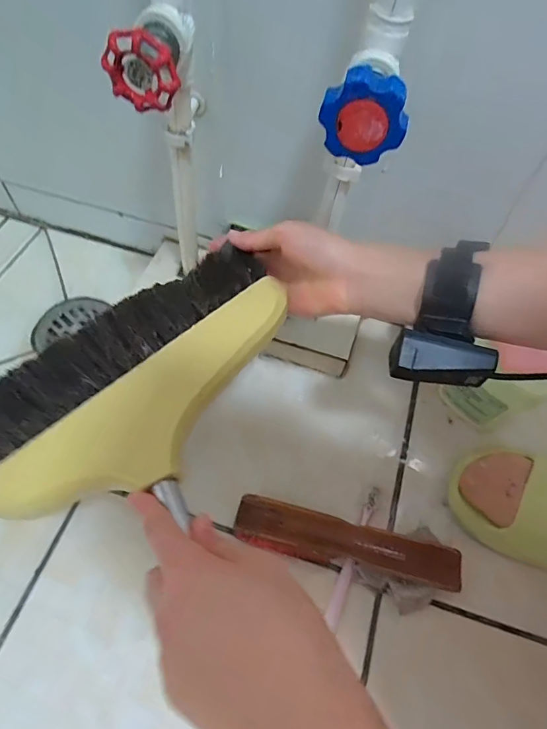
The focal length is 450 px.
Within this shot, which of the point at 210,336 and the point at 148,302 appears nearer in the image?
the point at 210,336

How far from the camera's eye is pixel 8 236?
625 millimetres

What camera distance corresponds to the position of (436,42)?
0.348 meters

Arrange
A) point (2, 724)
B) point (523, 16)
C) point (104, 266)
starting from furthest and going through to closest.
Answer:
point (104, 266) → point (2, 724) → point (523, 16)

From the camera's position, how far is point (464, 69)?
0.364m

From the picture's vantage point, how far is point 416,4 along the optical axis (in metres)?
0.321

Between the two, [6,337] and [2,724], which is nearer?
[2,724]

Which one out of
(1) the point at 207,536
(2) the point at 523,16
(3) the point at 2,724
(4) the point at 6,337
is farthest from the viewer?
(4) the point at 6,337

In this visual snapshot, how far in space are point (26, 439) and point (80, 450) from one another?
0.153 feet

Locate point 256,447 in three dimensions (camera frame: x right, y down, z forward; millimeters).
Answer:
(-18, 90, 486)

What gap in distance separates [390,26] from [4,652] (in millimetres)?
558

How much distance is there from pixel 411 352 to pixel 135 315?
21.5 centimetres

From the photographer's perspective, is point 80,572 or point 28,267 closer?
point 80,572

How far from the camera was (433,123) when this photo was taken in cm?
42.5

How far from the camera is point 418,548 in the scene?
40.7cm

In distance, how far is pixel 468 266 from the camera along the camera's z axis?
0.318 metres

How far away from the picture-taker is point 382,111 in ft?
0.853

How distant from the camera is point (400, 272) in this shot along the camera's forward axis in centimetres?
33.0

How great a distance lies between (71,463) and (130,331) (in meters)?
0.111

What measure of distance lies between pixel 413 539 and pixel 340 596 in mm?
89

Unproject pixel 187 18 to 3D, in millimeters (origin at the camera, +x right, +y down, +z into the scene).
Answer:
(-58, -235, 302)

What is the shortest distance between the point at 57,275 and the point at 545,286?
557 millimetres

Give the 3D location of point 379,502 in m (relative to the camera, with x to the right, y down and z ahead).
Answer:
(0.110, 0.144, 0.462)
